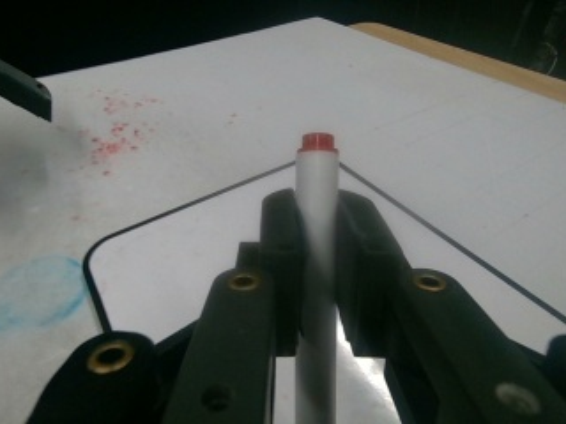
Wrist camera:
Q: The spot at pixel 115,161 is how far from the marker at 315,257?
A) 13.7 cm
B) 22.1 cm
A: B
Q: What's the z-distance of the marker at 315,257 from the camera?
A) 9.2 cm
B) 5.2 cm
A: A
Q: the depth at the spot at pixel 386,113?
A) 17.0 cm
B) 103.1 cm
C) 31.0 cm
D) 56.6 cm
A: C
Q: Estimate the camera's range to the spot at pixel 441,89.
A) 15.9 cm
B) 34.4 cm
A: B
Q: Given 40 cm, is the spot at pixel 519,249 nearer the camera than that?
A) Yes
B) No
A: A
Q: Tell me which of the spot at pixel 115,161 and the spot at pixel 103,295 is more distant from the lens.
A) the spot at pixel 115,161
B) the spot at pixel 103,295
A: A
